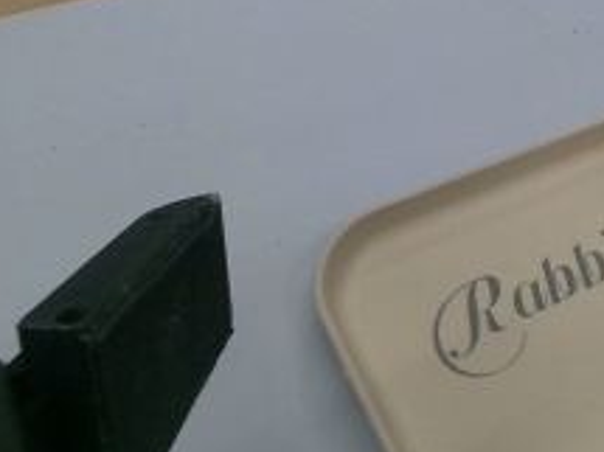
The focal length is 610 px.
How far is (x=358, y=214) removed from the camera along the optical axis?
213mm

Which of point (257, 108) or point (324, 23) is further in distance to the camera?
point (324, 23)

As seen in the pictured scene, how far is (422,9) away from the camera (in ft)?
1.046

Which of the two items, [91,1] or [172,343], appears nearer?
[172,343]

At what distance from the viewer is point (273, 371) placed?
0.193 meters

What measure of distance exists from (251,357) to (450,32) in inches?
7.75

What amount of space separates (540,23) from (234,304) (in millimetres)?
213

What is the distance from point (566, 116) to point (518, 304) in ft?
0.337

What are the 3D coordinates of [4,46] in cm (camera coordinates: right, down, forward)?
(-15.1, -9.4, 33.9)

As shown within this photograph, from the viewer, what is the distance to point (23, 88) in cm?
31.2

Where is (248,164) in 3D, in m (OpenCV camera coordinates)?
(-0.021, -0.026, 0.256)

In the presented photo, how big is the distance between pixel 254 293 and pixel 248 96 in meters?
0.110

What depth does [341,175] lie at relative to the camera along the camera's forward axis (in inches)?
9.62

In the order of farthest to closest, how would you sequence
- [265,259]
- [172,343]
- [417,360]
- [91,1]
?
[91,1], [265,259], [417,360], [172,343]

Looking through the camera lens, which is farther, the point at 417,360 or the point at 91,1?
the point at 91,1

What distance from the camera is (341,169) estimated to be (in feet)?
0.809

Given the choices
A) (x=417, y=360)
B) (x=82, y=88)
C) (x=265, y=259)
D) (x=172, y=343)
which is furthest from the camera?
(x=82, y=88)

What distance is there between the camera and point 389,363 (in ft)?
0.614

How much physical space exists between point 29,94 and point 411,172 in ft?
0.616

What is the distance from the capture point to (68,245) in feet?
0.788

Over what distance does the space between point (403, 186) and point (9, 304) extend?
0.143 meters

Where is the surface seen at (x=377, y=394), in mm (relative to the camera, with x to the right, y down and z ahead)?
(23, 49, 181)

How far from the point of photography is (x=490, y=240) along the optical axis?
0.211 meters
